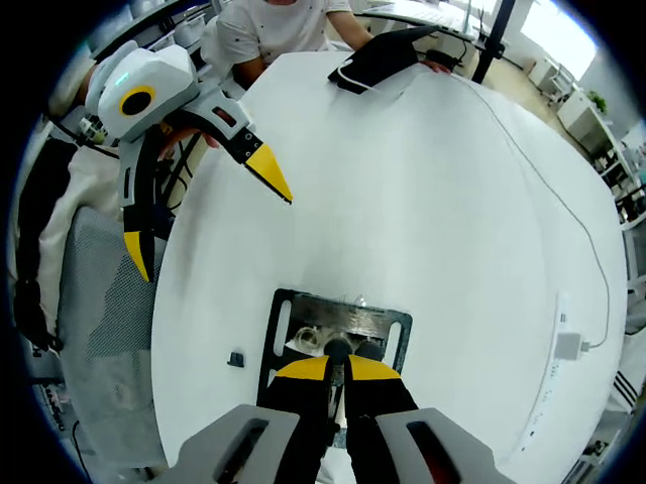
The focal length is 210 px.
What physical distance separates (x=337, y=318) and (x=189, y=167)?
1.574m

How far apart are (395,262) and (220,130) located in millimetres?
198

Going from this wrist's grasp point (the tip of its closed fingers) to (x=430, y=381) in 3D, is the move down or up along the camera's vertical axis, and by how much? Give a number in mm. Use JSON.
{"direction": "down", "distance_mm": 71}

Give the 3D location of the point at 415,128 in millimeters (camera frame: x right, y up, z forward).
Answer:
(116, 180, 249)

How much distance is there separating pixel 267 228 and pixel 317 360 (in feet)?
0.543

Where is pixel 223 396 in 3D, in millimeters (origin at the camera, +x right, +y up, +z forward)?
(-128, -166, 185)

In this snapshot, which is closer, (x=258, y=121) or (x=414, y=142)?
(x=414, y=142)

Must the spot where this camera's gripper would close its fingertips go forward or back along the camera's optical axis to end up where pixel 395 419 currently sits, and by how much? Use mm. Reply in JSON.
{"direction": "back", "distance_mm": 76}

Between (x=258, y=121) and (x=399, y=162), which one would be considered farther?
(x=258, y=121)

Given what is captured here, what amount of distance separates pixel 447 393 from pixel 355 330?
0.144m

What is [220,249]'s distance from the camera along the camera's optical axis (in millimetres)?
224

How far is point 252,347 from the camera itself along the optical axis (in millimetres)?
198

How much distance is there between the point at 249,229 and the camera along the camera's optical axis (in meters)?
0.227

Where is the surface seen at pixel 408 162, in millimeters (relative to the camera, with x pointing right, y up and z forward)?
(92, 114, 236)

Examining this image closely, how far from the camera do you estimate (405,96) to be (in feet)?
0.880

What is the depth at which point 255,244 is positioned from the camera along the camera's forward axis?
22.3 centimetres

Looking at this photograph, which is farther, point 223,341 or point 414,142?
point 414,142

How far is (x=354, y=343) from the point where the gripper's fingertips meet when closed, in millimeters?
28

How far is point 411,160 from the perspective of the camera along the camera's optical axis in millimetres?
236

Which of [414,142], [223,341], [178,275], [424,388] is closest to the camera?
[424,388]

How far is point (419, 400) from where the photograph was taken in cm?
17.4

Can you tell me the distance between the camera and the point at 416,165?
0.768 ft

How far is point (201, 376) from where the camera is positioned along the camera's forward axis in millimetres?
191

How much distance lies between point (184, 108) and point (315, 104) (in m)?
0.219

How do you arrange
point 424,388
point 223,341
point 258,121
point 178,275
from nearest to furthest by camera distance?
point 424,388
point 223,341
point 178,275
point 258,121

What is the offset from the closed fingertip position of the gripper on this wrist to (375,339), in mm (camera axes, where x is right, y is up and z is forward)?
(28, -3, 27)

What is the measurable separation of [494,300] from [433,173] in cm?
17.0
